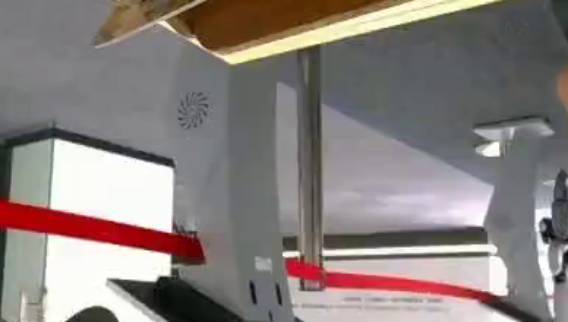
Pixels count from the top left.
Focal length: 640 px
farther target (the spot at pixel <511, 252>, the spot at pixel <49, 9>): spot at pixel <511, 252>
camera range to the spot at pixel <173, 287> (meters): 1.32
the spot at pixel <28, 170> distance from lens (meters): 3.58
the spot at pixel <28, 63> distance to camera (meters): 2.55
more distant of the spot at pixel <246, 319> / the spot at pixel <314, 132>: spot at pixel <314, 132>
